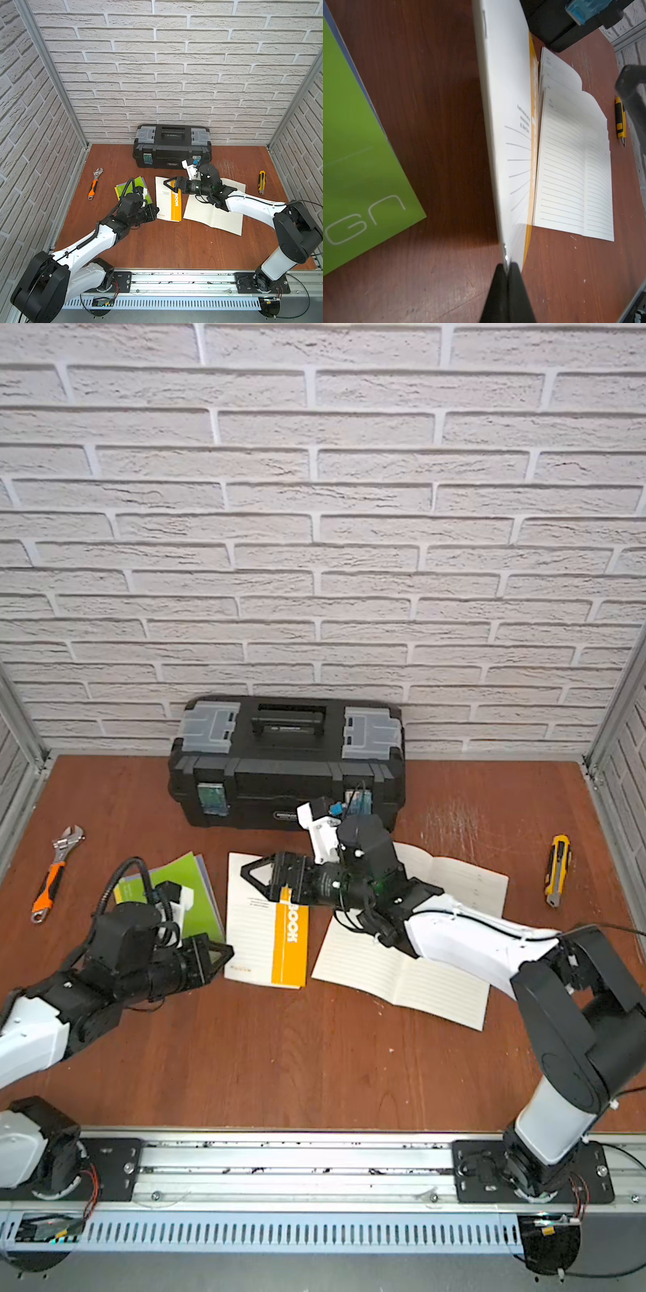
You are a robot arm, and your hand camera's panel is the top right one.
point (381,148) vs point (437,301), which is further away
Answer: point (437,301)
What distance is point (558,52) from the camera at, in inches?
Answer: 13.4 inches
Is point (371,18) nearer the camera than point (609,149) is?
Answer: yes
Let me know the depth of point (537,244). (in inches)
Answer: 9.2 inches
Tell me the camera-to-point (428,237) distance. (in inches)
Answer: 6.5 inches
